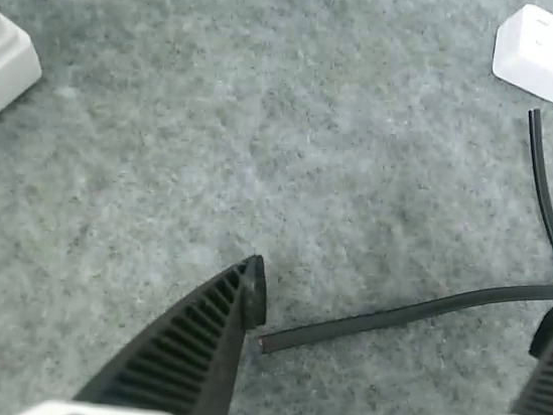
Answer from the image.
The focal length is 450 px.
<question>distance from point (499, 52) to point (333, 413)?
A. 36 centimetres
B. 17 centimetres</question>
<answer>B</answer>
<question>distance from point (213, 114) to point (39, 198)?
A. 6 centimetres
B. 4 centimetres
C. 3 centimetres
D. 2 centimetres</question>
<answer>A</answer>
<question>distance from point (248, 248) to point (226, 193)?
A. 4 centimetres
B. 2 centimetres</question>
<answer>B</answer>
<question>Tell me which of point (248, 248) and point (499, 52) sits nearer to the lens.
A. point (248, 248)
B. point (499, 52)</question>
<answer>A</answer>
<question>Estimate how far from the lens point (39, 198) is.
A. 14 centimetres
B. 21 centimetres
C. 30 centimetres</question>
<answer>A</answer>
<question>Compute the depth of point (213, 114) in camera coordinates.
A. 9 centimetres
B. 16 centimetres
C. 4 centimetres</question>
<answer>B</answer>
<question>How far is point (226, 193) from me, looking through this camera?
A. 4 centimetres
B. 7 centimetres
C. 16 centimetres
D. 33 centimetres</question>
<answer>C</answer>
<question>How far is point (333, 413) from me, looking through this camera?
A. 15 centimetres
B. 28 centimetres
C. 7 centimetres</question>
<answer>A</answer>
